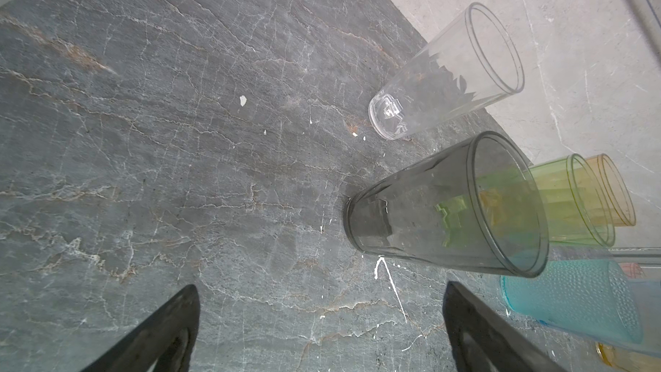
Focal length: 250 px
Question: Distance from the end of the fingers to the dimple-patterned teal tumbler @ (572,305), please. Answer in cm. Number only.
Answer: 36.9

